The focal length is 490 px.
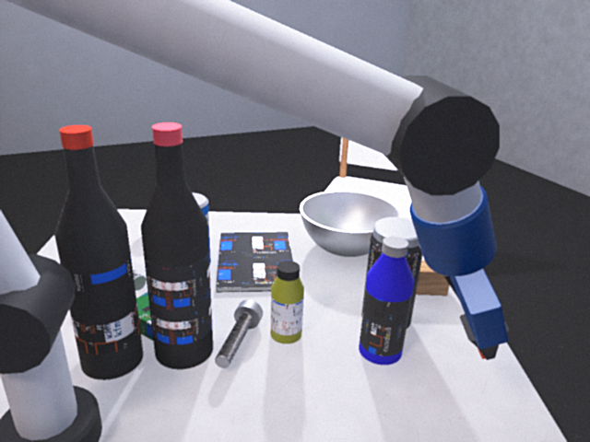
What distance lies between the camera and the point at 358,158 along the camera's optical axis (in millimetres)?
2134

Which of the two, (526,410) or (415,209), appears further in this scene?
(526,410)

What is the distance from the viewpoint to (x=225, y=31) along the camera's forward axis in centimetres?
31.8

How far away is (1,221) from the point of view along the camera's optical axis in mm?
404

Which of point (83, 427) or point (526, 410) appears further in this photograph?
point (526, 410)

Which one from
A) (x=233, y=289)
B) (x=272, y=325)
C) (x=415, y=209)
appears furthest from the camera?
(x=233, y=289)

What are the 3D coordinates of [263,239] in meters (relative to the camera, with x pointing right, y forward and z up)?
(-0.059, 0.915, -0.035)

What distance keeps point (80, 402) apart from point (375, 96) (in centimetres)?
43.5

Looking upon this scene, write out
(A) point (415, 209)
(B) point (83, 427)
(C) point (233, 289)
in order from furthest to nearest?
(C) point (233, 289) → (B) point (83, 427) → (A) point (415, 209)

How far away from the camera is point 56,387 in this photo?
466 mm

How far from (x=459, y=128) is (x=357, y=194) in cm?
62.7

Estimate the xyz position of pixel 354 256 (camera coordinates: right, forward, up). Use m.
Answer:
(0.105, 0.870, -0.063)

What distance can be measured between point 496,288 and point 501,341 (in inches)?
78.63

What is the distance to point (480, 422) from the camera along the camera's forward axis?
0.560 meters

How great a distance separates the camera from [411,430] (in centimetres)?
54.6

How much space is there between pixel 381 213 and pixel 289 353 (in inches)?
15.28

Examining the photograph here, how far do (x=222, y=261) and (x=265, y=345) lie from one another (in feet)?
0.723

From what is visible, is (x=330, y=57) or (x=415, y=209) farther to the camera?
(x=415, y=209)

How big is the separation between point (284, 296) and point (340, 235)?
215mm

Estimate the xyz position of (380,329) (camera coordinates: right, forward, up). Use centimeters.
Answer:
(10.7, 61.5, -13.6)

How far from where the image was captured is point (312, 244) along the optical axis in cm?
92.6

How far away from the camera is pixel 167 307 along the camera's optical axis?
1.890 ft

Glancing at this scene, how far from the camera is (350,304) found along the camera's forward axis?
757mm
